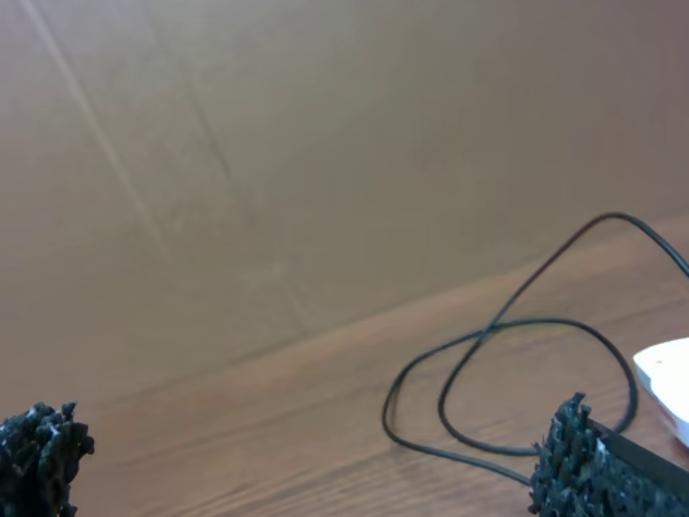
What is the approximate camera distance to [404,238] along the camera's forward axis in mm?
639

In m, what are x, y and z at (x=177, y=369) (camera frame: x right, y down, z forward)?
(-0.258, 0.171, 0.731)

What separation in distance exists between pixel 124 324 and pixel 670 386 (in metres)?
0.66

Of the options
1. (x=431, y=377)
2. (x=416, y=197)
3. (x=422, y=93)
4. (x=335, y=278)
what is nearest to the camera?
(x=431, y=377)

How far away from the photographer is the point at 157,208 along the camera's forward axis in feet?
2.11

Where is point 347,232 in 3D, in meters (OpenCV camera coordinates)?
(0.003, -0.035, 0.641)

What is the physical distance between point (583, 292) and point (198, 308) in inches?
19.49

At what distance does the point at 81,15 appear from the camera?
0.56m

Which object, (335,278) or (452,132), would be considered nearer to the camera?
(452,132)

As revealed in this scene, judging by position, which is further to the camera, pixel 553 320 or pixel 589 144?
pixel 589 144

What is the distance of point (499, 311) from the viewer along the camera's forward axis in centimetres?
56.1

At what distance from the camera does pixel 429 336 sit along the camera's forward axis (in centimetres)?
57.2

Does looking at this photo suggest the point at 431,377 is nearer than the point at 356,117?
Yes

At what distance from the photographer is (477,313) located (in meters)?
0.58

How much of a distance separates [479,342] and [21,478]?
490 mm

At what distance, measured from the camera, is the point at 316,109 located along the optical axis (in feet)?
1.93

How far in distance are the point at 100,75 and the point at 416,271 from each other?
0.47 meters

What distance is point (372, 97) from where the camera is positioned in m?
0.58

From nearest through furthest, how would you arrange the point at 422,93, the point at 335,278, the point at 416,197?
the point at 422,93 < the point at 416,197 < the point at 335,278

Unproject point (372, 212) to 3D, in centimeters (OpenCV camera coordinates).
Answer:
(3.6, -5.9, 63.0)

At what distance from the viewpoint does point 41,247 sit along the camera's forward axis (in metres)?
0.67

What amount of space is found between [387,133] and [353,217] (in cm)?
11.4

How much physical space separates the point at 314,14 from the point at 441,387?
431 mm
